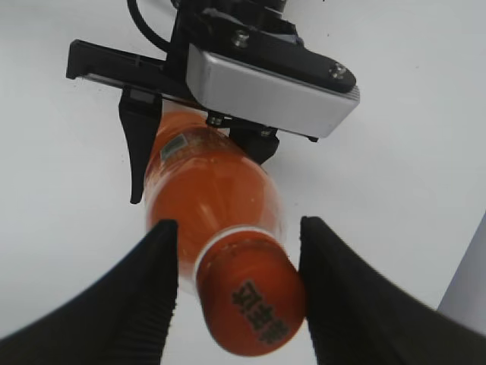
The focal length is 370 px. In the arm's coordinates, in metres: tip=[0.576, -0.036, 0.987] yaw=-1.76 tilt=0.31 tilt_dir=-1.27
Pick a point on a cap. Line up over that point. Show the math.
Cap: pixel (255, 300)
Where the gripper would land: (241, 246)
Gap right in the picture ≈ -0.006 m, after correcting for the viewing angle (in raw pixels, the point is right of the landing spot)
Gap up in the picture ≈ 0.003 m
Picture right, in the arm's axes = (cos(yaw), sin(yaw)) = (cos(-1.76), sin(-1.76)) = (-0.188, -0.982)
Picture up, in the arm's axes = (-sin(yaw), cos(yaw)) = (0.982, -0.188)
Move = gap right × picture right + gap up × picture up = -0.006 × (-0.188, -0.982) + 0.003 × (0.982, -0.188) = (0.004, 0.005) m
New position = tip + move = (0.576, -0.036) + (0.004, 0.005) = (0.580, -0.031) m
Length of the move = √(0.004² + 0.005²) = 0.006 m
Lined up already (within 0.02 m)? 0.006 < 0.02, so yes
